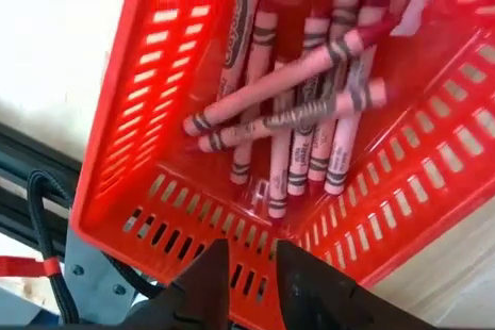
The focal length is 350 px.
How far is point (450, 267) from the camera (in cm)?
18.1
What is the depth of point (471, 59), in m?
0.119
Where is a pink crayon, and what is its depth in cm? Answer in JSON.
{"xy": [343, 147], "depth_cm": 14.5}
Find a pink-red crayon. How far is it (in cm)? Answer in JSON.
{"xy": [345, 48], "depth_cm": 11.9}
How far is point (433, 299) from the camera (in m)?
0.196
